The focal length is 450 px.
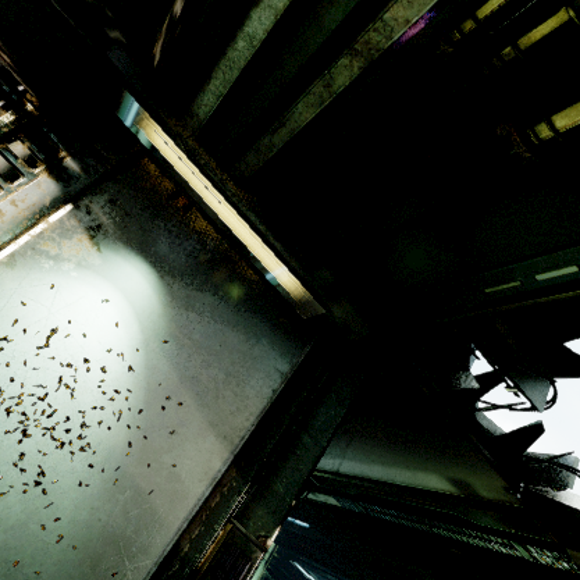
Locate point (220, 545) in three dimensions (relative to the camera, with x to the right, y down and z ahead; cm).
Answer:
(-37, 134, 233)

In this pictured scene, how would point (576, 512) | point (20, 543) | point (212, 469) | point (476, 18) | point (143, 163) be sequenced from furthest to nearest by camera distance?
point (576, 512)
point (143, 163)
point (212, 469)
point (20, 543)
point (476, 18)

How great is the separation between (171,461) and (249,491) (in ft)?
1.62

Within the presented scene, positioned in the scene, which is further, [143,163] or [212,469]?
[143,163]

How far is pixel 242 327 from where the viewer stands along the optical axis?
8.82 feet

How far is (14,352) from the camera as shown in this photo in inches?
79.5

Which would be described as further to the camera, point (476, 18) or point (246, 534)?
point (246, 534)

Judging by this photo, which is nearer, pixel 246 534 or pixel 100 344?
pixel 100 344

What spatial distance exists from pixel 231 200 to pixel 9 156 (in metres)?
1.14

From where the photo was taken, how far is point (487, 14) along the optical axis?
1.35 meters

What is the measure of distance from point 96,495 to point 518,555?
4627mm

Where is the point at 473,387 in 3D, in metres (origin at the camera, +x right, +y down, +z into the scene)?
(1.36, 0.73, 3.41)

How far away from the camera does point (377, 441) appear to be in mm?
4846

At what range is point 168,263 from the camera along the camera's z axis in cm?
253

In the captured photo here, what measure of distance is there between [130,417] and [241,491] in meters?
0.75

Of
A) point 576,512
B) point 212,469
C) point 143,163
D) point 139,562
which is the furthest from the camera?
point 576,512

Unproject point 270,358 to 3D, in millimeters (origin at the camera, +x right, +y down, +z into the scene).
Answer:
(-130, 418, 2748)

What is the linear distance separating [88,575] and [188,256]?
163cm

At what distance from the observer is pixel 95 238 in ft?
7.64

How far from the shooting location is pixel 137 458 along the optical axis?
221 centimetres

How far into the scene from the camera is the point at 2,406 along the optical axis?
1.95 m

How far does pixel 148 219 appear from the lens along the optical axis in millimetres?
2517

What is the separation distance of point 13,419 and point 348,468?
4.73m
